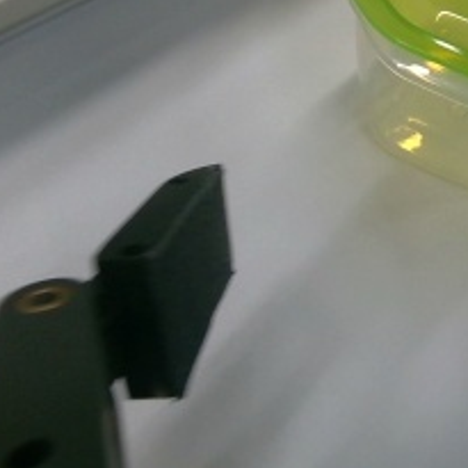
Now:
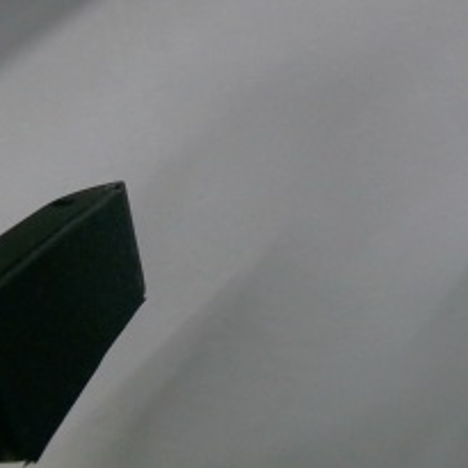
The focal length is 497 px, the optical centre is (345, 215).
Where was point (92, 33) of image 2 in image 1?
out of view
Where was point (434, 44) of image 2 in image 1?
[316, 272]
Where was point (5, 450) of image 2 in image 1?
on the gripper
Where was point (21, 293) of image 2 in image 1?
on the gripper
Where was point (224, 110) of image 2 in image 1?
hidden
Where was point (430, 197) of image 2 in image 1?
[307, 451]
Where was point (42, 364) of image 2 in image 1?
on the gripper
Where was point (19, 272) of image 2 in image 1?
on the gripper
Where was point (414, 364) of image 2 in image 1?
out of view
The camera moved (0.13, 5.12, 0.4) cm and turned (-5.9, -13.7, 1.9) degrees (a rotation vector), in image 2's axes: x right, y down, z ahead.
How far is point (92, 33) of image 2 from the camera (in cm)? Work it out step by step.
Same point in image 1: out of view, so can't triangulate
Estimated depth ≈ 15.8 cm
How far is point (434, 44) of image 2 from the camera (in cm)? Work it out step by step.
Same point in image 1: (316, 272)
Lens distortion: small
Corrected for the turn = (316, 272) rotated by (5.9, 13.7, -1.9) degrees = (437, 220)
Disparity in y = 220 - 44 = 176 px
Pixels from centre = 220 - 215 = 5 px
Depth = (focal length * move down - pixels from centre * move ahead) / disparity = (497 * 5.12 - 5 * 0.4) / 176 = (2544.64 - 2) / 176 = 2542.64 / 176 = 14.4 cm
